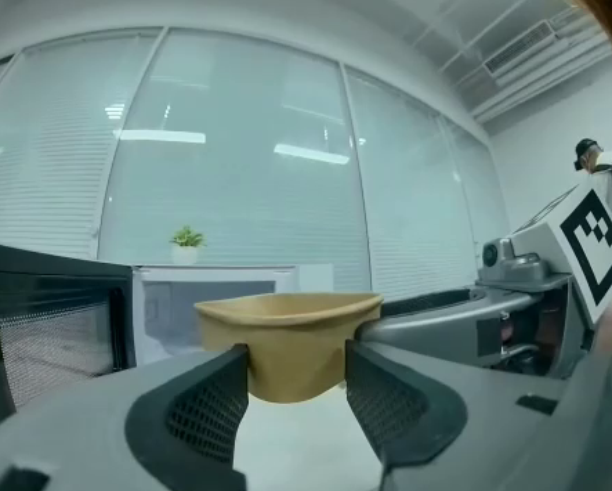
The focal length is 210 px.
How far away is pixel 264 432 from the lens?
0.25 m

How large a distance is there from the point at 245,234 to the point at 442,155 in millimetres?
1559

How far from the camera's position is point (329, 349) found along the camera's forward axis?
0.09 metres

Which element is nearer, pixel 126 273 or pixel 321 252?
pixel 126 273

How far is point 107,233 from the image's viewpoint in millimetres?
522

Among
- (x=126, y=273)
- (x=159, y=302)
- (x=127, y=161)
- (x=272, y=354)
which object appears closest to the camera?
(x=272, y=354)

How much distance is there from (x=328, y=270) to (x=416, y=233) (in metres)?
0.86

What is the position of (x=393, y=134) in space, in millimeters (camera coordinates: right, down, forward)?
(542, -674, 1150)

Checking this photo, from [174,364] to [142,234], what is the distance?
708 millimetres

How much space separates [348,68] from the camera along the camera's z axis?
43.83 inches

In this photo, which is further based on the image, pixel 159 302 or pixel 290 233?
pixel 290 233

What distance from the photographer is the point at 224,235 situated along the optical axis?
687mm

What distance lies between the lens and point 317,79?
0.98 meters

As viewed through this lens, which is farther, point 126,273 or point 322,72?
point 322,72

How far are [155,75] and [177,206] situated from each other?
67.2 centimetres

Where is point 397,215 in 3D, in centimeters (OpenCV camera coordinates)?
(47.4, -15.6, 103.8)

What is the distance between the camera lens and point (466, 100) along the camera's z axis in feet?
6.42

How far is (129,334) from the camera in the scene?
0.953 ft

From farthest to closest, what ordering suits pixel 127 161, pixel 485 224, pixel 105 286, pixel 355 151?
pixel 485 224
pixel 355 151
pixel 127 161
pixel 105 286

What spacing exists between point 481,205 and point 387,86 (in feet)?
4.17

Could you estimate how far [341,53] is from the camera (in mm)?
1109

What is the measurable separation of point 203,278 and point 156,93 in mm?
869

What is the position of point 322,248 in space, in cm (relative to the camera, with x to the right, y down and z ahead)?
(6.7, 1.1, 83.2)
